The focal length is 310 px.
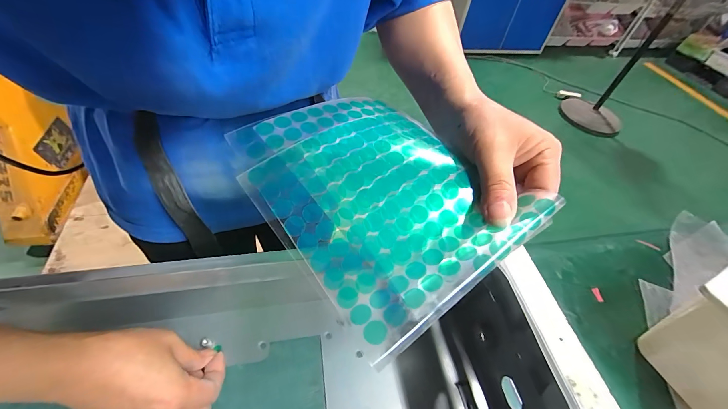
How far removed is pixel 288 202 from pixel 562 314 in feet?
1.07

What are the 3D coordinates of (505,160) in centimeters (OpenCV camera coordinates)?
(8.9, -2.7, 19.2)

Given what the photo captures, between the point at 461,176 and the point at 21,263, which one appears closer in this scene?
the point at 461,176

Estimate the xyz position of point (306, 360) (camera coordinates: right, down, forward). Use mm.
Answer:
(-55, 148, 291)

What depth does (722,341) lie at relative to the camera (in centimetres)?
25.6

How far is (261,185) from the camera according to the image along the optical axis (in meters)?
0.19

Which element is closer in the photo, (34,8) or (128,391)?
(34,8)

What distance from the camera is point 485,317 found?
0.28 m

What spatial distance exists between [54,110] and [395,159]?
148.4cm

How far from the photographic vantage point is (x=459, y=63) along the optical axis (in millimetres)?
255

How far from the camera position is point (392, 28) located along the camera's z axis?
0.30 meters

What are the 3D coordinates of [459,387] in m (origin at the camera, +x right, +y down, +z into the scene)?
(0.090, 0.172, 0.289)

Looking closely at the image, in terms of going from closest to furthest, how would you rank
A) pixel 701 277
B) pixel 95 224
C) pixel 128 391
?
pixel 128 391 → pixel 701 277 → pixel 95 224

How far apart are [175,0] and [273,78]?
0.08 meters

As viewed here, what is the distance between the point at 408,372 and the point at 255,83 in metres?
0.28

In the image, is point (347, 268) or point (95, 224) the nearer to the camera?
point (347, 268)

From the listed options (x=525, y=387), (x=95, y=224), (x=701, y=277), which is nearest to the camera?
(x=525, y=387)

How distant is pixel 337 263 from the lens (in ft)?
0.59

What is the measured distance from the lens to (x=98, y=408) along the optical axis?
201mm

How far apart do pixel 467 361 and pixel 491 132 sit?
9.16 inches

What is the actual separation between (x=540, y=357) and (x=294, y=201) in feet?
0.58

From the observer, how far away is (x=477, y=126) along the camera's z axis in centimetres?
20.1

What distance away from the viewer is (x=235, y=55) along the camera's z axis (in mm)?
207
